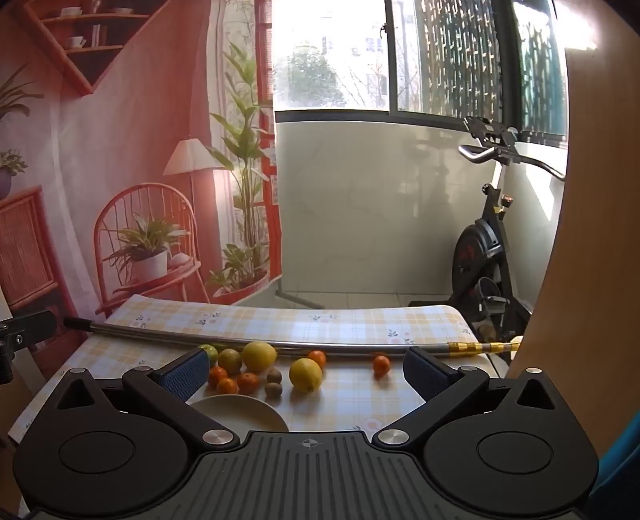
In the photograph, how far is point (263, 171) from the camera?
4.214 feet

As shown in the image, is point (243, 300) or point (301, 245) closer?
point (243, 300)

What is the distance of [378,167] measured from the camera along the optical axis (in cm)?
144.8

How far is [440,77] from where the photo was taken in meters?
1.320

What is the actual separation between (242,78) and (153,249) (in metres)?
0.781

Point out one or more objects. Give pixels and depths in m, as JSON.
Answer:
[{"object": "table", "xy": [352, 320], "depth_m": 0.696}, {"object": "plate", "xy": [239, 412], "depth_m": 0.443}]

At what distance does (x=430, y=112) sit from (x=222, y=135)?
3.841 ft

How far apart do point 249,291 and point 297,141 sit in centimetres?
79.1

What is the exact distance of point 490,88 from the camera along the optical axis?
1280 millimetres

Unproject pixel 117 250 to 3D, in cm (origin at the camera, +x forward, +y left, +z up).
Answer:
(81.9, 61.7, 9.8)

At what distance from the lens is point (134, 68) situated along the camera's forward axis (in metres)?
0.642

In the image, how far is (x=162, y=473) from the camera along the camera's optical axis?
0.042 meters

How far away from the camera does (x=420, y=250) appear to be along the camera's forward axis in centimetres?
161.8

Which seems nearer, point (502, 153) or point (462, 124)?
point (502, 153)

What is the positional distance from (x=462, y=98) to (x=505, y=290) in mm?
1190

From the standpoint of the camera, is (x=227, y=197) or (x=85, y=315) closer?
(x=85, y=315)

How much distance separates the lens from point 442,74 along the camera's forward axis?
1312 mm

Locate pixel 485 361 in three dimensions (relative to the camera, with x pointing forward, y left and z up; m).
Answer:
(0.525, -0.363, -0.166)
